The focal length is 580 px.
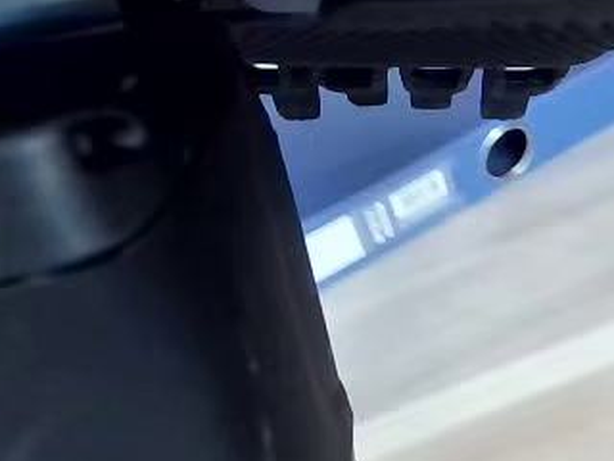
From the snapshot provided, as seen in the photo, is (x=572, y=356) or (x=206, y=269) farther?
(x=572, y=356)

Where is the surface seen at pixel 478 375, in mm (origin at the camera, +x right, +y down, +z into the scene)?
(52, 44, 173)

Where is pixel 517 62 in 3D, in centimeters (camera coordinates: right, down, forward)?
(3.0, -2.4, 8.0)

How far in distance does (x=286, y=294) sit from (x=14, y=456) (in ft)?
0.104

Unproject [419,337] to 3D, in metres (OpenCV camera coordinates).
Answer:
(0.037, 0.035, 0.189)

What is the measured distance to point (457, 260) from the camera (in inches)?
8.06

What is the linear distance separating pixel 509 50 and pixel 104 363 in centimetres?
6.2

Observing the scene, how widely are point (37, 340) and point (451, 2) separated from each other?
0.052 metres

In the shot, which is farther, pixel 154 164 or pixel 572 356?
pixel 572 356

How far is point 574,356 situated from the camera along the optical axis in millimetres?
167

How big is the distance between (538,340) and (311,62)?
0.130m

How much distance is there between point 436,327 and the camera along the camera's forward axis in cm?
19.0

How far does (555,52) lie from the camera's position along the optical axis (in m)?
0.074

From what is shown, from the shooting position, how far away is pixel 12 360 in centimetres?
5.4

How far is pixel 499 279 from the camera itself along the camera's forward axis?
7.68 inches

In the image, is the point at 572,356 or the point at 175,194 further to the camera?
the point at 572,356

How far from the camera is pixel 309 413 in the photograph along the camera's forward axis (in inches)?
2.93

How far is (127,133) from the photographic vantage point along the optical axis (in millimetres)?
47

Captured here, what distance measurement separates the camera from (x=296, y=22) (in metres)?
0.067

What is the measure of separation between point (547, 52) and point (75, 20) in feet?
0.188

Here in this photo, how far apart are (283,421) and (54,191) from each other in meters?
0.036
